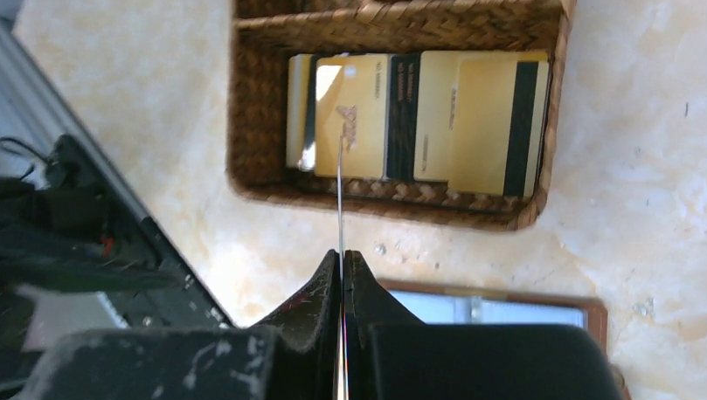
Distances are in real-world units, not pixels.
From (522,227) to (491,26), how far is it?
11.0 centimetres

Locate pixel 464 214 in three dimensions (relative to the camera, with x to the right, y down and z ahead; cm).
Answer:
(7.1, 0.9, 24.1)

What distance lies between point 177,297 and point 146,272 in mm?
220

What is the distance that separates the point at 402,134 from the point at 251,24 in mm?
118

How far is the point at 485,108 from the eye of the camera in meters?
0.244

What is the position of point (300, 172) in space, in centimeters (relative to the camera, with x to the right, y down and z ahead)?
(-4.4, -2.2, 31.0)

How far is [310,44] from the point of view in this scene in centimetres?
26.3

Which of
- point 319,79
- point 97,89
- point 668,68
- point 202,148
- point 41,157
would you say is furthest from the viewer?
point 41,157

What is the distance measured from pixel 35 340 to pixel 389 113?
567 mm

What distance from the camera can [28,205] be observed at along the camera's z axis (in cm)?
32.6

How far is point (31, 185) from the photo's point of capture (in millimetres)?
341

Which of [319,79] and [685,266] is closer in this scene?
[685,266]

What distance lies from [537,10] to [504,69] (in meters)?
0.064

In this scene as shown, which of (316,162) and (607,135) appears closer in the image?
(607,135)

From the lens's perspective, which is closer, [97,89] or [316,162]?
[316,162]

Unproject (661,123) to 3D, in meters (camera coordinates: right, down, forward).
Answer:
(0.177, -0.044, 0.214)

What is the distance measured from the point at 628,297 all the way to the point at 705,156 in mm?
91

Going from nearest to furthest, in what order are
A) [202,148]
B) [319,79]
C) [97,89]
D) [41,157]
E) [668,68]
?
1. [668,68]
2. [319,79]
3. [202,148]
4. [97,89]
5. [41,157]

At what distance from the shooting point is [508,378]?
3.1 cm

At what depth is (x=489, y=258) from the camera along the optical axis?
0.850ft

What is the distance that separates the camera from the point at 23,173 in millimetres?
481

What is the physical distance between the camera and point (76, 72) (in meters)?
0.424

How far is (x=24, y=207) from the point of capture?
1.050ft
